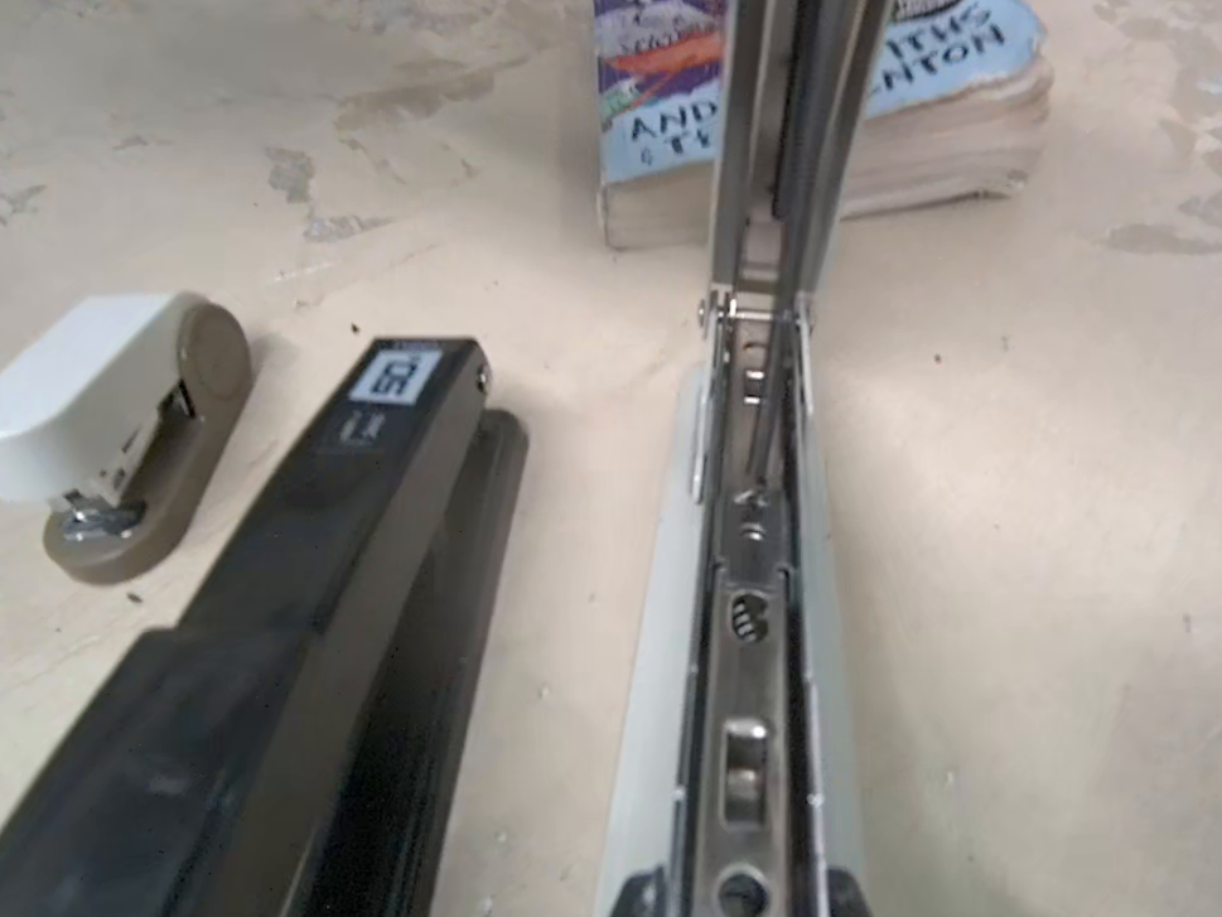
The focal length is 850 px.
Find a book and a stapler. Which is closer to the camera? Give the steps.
Book: pixel (955, 121), depth ≈ 23.9 cm
Stapler: pixel (97, 432), depth ≈ 17.5 cm
Depths: 17.5 < 23.9
Closer: stapler
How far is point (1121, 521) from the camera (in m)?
0.185
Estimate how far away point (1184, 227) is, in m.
0.246
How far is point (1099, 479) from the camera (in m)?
0.192
